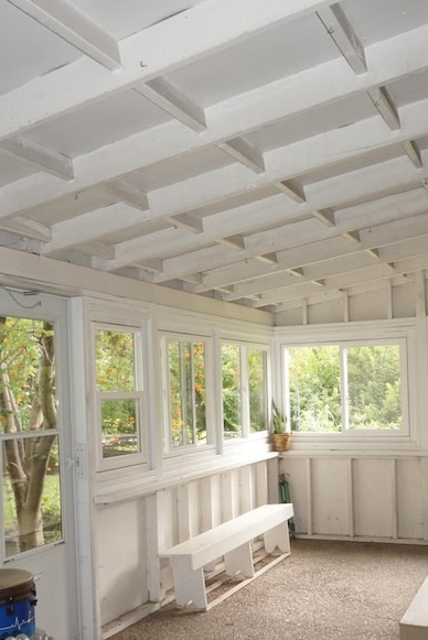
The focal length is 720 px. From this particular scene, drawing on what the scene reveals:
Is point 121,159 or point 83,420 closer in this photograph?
point 121,159

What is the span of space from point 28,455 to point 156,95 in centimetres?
231

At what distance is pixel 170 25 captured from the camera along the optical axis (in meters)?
2.38

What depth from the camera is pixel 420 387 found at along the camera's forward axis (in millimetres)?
7060

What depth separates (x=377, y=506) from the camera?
23.4 feet

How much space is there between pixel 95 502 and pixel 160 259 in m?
1.78

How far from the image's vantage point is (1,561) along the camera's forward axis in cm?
362

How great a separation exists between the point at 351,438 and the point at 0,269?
14.9 feet

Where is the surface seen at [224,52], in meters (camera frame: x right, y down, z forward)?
(0.03, -0.95, 2.66)

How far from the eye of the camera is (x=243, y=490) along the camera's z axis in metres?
6.81

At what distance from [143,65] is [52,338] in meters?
2.34

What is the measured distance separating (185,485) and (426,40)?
3.90 meters

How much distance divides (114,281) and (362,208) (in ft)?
5.60

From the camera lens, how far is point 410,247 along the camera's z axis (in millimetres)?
5955

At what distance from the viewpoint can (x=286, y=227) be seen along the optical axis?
506 cm

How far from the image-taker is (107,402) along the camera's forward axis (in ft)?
15.8

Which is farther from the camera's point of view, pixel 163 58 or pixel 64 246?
pixel 64 246

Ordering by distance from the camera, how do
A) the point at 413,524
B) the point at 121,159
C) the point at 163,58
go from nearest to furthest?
the point at 163,58, the point at 121,159, the point at 413,524

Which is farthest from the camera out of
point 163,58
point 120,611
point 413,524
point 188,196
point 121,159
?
point 413,524

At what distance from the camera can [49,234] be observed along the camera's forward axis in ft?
13.6

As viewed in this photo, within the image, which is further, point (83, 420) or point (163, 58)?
point (83, 420)

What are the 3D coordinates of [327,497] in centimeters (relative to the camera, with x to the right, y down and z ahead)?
(116, 182, 732)

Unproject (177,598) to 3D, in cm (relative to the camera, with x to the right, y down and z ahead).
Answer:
(-26, 201, 504)
